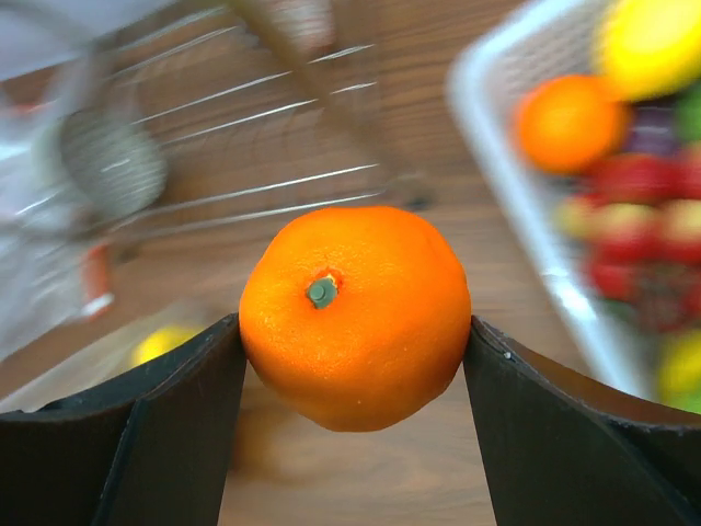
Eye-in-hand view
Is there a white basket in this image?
Yes

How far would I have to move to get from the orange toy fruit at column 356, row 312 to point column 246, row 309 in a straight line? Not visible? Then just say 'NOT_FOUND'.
35 mm

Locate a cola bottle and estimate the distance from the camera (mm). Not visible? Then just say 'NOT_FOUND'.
NOT_FOUND

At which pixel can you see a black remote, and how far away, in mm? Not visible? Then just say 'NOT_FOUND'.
NOT_FOUND

